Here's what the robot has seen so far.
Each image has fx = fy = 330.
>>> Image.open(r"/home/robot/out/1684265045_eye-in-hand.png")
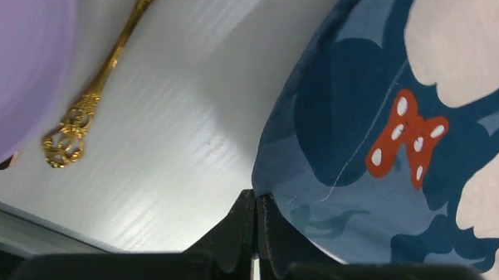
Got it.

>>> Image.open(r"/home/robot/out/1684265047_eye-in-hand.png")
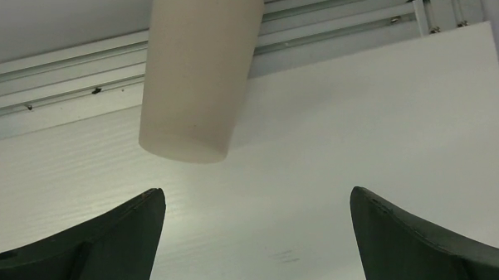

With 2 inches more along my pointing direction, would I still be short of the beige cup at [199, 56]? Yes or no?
yes
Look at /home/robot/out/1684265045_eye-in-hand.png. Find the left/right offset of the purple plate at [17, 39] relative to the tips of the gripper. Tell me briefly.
About 4.2 inches left, I think.
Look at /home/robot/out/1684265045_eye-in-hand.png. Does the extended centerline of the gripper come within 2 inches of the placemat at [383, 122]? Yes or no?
no
